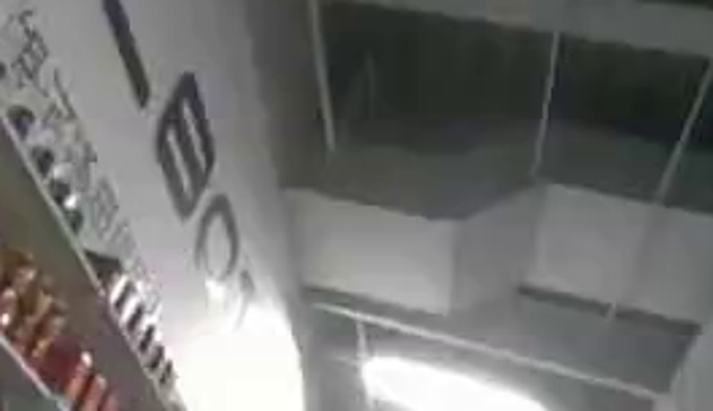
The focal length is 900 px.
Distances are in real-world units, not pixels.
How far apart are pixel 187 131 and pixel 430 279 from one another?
7.218ft

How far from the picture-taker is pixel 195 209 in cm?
386.2

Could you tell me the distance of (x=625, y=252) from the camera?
496.1 cm

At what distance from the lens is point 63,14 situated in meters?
2.515

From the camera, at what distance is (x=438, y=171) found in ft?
16.406

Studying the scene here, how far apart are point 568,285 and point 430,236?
3.316 feet

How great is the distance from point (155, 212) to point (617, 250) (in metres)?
2.647

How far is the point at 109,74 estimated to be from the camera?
2.863 m

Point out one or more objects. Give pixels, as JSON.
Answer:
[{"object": "ceiling", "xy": [660, 82]}]

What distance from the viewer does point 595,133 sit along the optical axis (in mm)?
4826

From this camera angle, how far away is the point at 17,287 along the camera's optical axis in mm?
2133

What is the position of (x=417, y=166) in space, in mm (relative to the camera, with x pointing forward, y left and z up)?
(5033, -316, 211)

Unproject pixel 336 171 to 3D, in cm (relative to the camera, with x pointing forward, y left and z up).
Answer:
(508.6, 12.9, 18.6)

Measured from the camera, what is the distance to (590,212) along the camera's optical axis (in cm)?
478.9

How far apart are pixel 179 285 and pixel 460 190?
1719 mm
